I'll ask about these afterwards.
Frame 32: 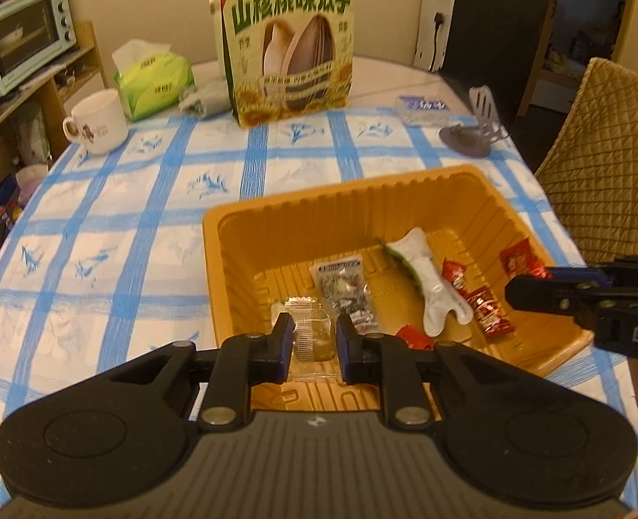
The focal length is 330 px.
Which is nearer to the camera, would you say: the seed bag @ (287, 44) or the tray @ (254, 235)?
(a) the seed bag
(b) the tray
b

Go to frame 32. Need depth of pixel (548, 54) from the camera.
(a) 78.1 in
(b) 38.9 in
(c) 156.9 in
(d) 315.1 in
a

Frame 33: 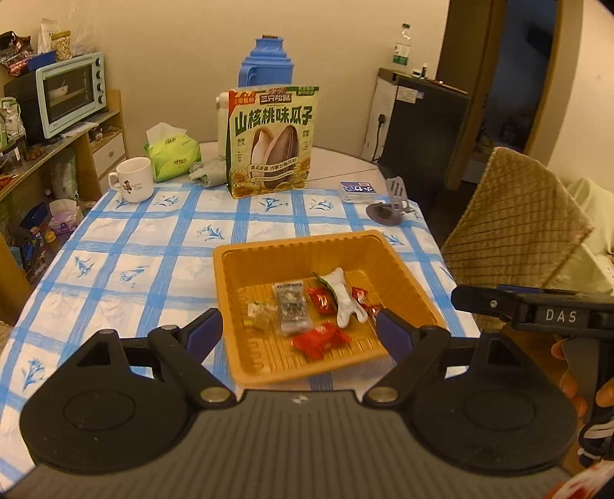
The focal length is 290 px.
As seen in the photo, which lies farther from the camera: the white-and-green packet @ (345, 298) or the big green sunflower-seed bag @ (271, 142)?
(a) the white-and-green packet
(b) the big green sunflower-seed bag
b

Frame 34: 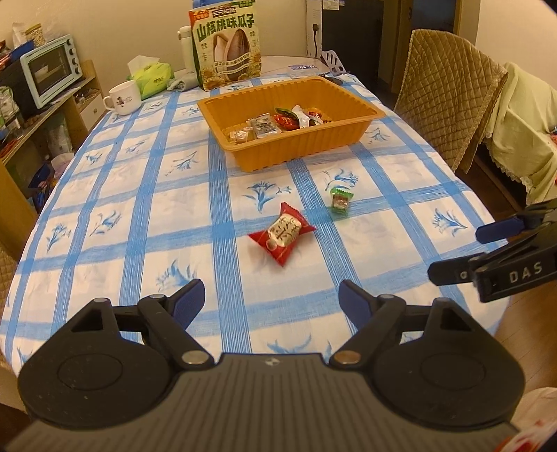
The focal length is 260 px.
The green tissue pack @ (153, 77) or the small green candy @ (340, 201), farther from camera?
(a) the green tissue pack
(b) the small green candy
a

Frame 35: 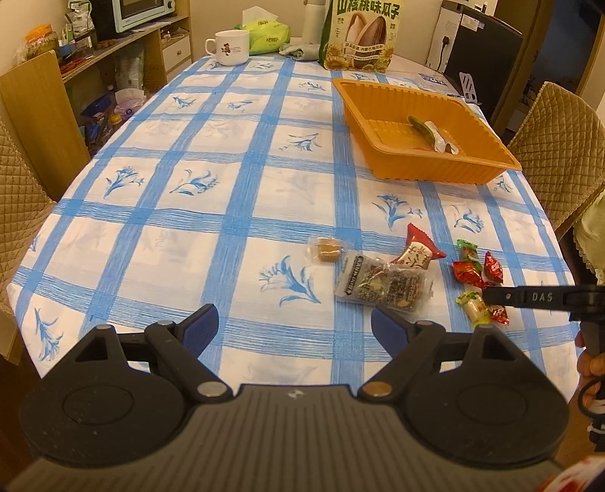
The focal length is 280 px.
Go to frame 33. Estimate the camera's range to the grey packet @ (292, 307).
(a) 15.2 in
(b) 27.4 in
a

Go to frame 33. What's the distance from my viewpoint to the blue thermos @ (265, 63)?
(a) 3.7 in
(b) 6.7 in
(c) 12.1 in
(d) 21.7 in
d

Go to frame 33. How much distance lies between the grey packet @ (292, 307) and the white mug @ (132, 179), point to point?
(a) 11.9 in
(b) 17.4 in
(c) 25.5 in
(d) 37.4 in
b

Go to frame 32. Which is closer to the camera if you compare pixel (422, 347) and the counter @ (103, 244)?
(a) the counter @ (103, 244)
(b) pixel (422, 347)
b

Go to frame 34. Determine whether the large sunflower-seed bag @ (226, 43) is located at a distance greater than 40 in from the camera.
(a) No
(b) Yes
a

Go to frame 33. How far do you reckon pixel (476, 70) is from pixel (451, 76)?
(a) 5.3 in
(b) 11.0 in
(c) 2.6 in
b

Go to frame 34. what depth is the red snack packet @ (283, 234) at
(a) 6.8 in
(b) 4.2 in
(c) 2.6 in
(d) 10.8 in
d

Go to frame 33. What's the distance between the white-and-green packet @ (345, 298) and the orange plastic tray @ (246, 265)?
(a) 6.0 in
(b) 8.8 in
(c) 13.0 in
a

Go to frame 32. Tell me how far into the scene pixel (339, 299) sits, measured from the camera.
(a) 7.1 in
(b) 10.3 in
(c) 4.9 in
b

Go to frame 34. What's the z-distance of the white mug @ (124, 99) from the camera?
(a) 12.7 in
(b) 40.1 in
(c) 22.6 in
c

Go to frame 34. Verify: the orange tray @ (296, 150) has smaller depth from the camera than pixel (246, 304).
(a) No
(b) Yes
a

